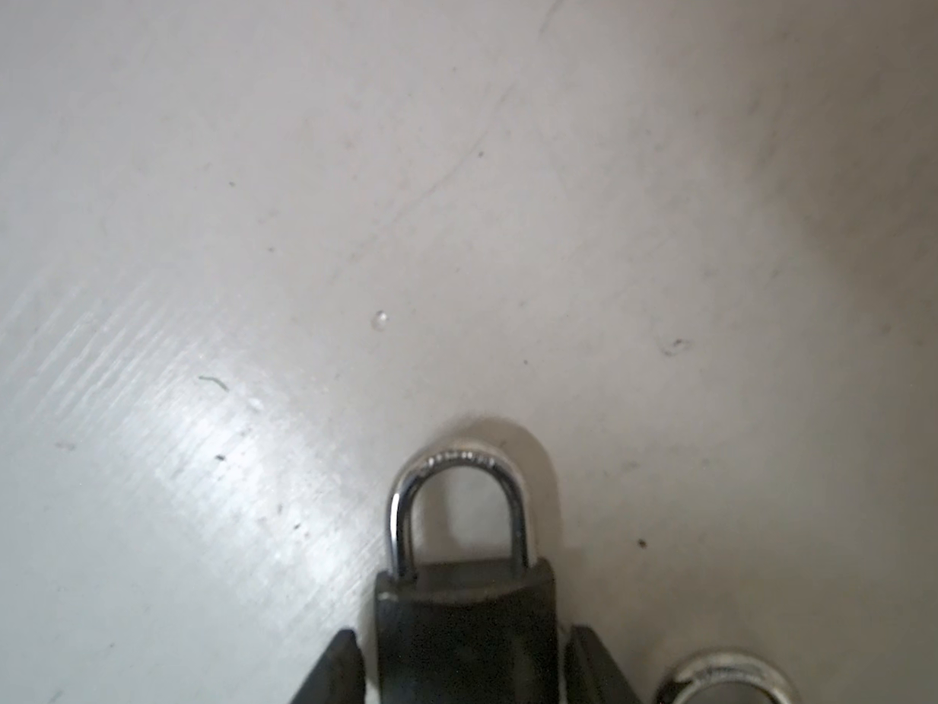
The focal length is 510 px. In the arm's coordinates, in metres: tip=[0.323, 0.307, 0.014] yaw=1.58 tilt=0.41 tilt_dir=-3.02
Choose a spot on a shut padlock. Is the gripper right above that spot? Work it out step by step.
Shut padlock: pixel (469, 681)
Where the gripper would land: (460, 658)
Offset right in the picture ≈ 0.002 m
Offset up in the picture ≈ 0.000 m
Picture right, in the arm's axes = (cos(yaw), sin(yaw)) = (cos(1.58), sin(1.58)) = (-0.009, 1.000)
Picture up, in the arm's axes = (-sin(yaw), cos(yaw)) = (-1.000, -0.009)
Move = offset right × picture right + offset up × picture up = 0.002 × (-0.009, 1.000) + 0.000 × (-1.000, -0.009) = (0.000, 0.002) m
New position = tip + move = (0.323, 0.307) + (0.000, 0.002) = (0.323, 0.309) m
Distance to move = √(0.000² + 0.002²) = 0.002 m
Lined up (within 0.02 m)? 0.002 < 0.02, so yes
